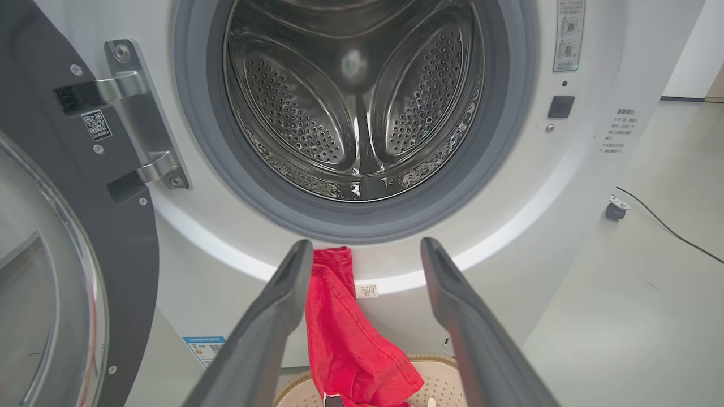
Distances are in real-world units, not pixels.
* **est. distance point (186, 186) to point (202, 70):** 11.0 centimeters
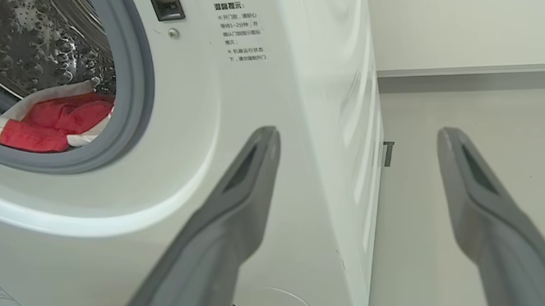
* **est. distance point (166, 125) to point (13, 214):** 25.2 centimeters
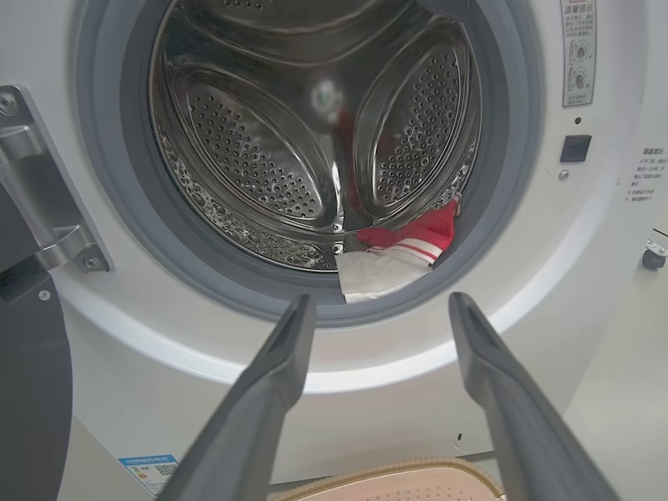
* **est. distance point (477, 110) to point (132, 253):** 27.3 centimeters
